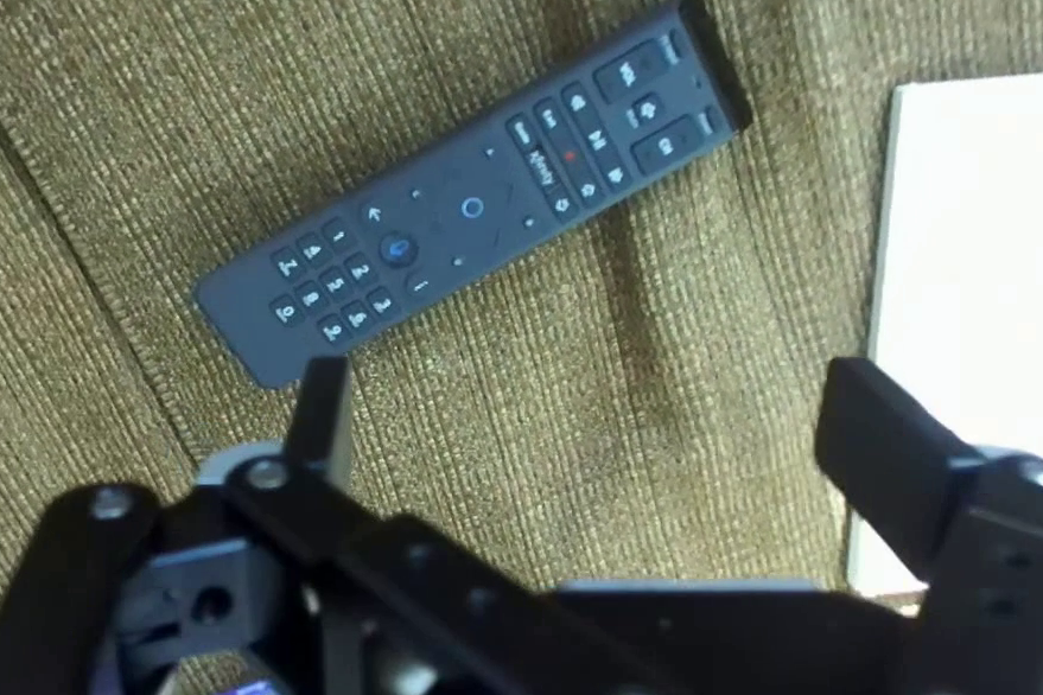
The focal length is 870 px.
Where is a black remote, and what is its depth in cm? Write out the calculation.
Pixel: (472, 189)
Edge pixels: (228, 348), (723, 56)
Size in pixels = √((723 - 228)² + (348 - 56)²) = 575 px
Actual size ≈ 17.8 cm
Depth = focal length · actual size / size in pixels = 870 · 17.8 / 575 = 26.9 cm
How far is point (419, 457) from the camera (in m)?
0.313
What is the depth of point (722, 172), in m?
0.285
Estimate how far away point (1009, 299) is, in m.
0.299
